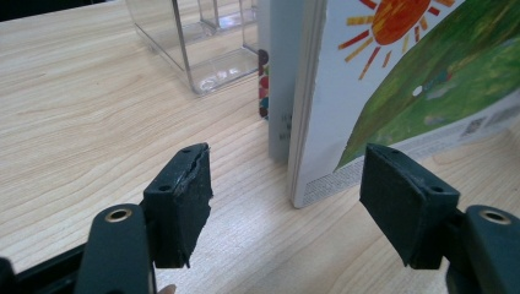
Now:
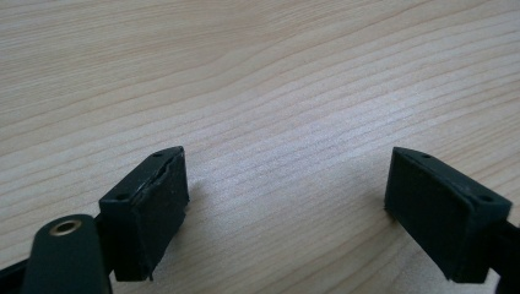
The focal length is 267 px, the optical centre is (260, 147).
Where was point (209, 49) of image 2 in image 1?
[78, 167]
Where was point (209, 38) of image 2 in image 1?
[79, 158]
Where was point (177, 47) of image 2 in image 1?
[49, 170]
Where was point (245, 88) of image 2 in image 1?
[105, 195]
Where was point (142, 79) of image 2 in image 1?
[11, 205]
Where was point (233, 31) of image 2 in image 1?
[101, 148]
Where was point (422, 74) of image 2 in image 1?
[248, 155]
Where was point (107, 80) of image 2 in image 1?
out of view
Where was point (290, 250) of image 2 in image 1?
out of view
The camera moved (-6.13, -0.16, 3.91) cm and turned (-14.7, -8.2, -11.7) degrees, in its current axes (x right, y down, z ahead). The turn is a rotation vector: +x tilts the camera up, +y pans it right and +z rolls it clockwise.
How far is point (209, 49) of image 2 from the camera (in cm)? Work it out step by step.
Match in image 1: (78, 167)
Lens distortion: small
Corrected for the turn = (78, 167) rotated by (14.7, 8.2, 11.7) degrees = (131, 67)
Disparity in x = 131 − 209 = -78 px
Pixels from centre = 131 − 260 = -129 px
Depth = (focal length × move right − pixels from centre × move ahead) / disparity = (267 × (-6.13) − (-129) × 3.91) / (-78) = (-1636.71 − (-504.39)) / (-78) = -1132.32 / (-78) = 14.5 cm
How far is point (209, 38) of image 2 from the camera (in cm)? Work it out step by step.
Match in image 1: (79, 158)
Lens distortion: small
Corrected for the turn = (79, 158) rotated by (14.7, 8.2, 11.7) degrees = (133, 59)
Disparity in x = 133 − 209 = -76 px
Pixels from centre = 133 − 260 = -127 px
Depth = (focal length × move right − pixels from centre × move ahead) / disparity = (267 × (-6.13) − (-127) × 3.91) / (-76) = (-1636.71 − (-496.57)) / (-76) = -1140.14 / (-76) = 15.0 cm
